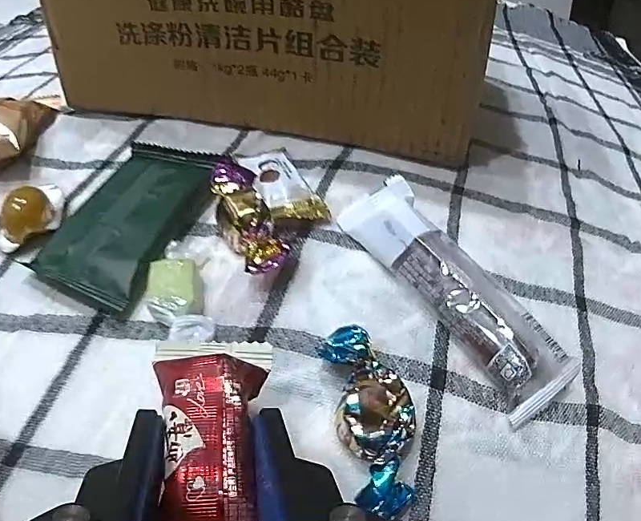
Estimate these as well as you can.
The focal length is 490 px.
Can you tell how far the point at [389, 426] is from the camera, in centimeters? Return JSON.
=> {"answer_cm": 13.0}
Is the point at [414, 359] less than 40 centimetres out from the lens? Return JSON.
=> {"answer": true}
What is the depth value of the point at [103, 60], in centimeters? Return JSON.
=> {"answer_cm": 23.9}
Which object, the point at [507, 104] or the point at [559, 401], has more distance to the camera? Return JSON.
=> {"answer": "point at [507, 104]"}
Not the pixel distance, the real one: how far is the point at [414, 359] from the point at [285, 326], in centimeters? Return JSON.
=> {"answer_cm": 4.6}
